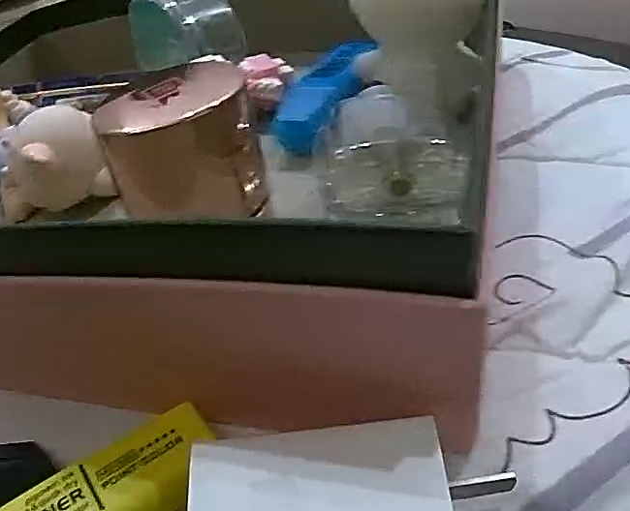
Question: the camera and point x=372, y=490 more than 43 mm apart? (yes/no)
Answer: yes

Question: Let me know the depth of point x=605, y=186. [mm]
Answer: 190 mm

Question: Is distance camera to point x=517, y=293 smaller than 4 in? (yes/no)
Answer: no

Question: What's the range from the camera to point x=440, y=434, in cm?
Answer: 12.0 cm

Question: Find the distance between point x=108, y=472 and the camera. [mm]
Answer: 121 mm

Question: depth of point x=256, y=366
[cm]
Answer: 12.1 cm

